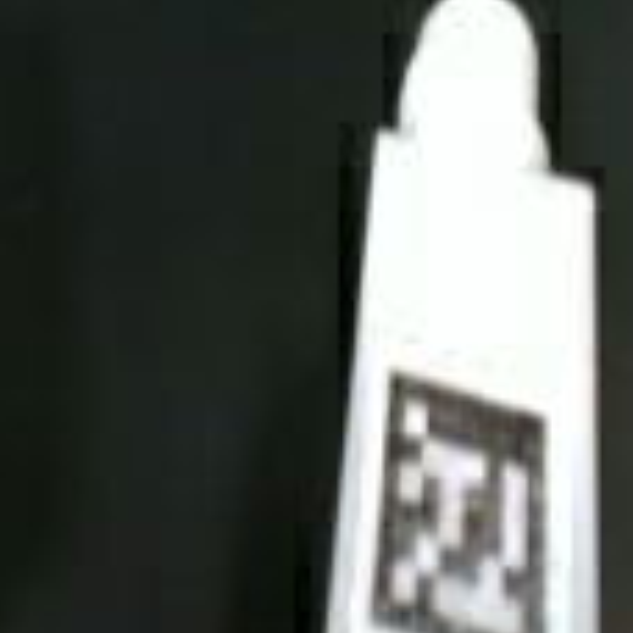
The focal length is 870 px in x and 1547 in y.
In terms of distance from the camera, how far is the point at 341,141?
0.535 feet

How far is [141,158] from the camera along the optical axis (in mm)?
159

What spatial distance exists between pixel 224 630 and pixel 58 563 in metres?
0.026

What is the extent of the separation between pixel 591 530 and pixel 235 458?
0.187 ft

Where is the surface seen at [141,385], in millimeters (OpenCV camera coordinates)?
(-29, 7, 144)

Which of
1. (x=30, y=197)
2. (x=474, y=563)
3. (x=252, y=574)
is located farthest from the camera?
(x=30, y=197)

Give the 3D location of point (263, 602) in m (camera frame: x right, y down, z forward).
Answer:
(-0.008, 0.024, 0.133)

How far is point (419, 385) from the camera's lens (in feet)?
0.365

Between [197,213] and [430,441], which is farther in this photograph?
[197,213]

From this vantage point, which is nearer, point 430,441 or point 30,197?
point 430,441

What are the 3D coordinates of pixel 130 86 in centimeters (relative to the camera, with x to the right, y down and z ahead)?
(-3.6, -2.5, 16.5)

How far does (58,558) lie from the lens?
134mm

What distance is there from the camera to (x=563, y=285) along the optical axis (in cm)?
11.7

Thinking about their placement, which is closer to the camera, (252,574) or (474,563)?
(474,563)

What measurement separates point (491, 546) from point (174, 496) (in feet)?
0.178

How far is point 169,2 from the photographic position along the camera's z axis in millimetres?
172

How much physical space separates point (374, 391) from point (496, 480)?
1.6 cm

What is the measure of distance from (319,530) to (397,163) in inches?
1.40

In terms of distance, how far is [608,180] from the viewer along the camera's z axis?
0.536 ft

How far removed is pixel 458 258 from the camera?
0.118 m

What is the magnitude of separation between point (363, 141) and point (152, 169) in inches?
1.55

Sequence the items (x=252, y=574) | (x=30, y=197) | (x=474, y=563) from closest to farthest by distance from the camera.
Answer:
1. (x=474, y=563)
2. (x=252, y=574)
3. (x=30, y=197)

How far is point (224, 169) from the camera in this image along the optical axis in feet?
0.524
